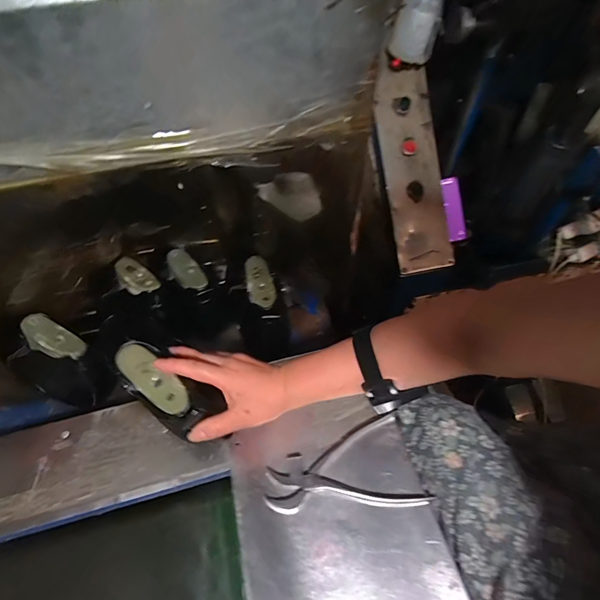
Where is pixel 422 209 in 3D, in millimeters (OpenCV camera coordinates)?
(275, -202, 827)

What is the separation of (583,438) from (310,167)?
507mm

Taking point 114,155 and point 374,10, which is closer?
point 374,10

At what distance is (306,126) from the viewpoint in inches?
15.37

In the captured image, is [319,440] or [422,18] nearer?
[319,440]

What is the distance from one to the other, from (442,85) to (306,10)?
80.0 cm

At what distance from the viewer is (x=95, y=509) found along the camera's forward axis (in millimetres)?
453

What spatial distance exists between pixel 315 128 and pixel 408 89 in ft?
1.699

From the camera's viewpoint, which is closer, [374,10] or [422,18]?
[374,10]

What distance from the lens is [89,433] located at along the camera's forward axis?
504mm

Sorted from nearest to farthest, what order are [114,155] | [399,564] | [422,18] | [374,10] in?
[374,10]
[114,155]
[399,564]
[422,18]

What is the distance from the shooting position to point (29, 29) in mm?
267

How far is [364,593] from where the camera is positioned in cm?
38.8

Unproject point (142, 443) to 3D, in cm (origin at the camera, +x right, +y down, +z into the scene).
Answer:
(-20.9, 19.0, 49.1)

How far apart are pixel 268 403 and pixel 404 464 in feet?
0.639

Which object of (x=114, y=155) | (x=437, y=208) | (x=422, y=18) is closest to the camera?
(x=114, y=155)

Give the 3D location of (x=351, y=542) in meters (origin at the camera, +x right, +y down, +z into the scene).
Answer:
(0.058, 0.272, 0.415)

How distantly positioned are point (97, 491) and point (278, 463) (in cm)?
22.8

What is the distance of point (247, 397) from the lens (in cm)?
40.9

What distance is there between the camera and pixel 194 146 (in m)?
0.385

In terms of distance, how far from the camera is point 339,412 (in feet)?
1.631

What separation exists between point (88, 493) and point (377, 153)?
77.9 cm

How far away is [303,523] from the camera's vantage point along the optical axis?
42.7cm
